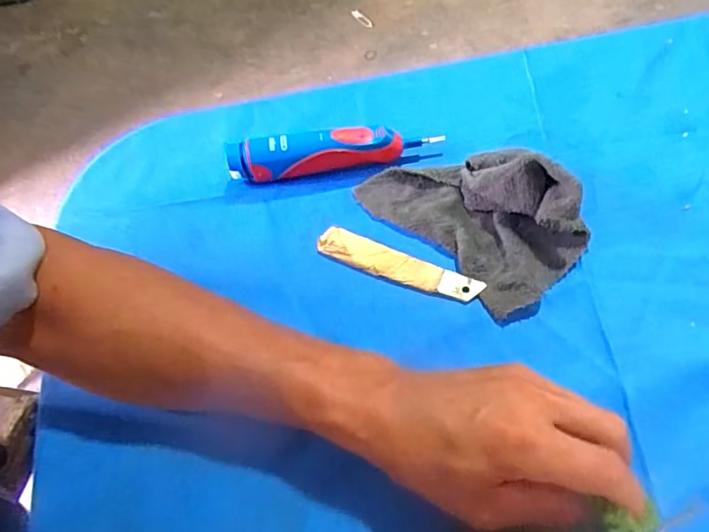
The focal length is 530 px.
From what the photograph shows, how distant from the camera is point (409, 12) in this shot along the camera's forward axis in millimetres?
1411

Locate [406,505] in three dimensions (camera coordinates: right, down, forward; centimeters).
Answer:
(3.1, 14.1, 31.2)

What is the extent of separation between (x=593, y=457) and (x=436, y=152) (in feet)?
0.837

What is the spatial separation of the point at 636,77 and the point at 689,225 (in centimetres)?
14.0

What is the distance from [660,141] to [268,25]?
1293 mm

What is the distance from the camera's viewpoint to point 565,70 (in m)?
0.436

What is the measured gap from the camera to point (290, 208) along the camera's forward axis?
410 millimetres

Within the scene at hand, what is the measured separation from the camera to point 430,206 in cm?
38.6

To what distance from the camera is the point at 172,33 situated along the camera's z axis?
60.89 inches

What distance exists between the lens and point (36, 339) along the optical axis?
322 millimetres

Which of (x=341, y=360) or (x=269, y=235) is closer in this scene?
(x=341, y=360)

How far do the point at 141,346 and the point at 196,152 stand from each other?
0.633 ft

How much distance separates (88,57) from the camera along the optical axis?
1.441 m

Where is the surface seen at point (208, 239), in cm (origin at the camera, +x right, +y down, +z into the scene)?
(-10.7, -2.0, 40.4)

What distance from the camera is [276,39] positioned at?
4.707 feet

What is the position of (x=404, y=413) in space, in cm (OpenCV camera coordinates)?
(2.7, 7.7, 27.7)

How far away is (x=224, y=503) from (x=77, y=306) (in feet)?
0.468

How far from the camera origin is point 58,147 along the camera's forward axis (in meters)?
1.377

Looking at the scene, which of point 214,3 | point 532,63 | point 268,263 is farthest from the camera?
point 214,3

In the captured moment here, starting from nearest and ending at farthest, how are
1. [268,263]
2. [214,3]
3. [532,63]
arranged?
[268,263]
[532,63]
[214,3]

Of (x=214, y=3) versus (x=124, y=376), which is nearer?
(x=124, y=376)

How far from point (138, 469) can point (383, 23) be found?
4.417 ft

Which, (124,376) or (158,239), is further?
(158,239)
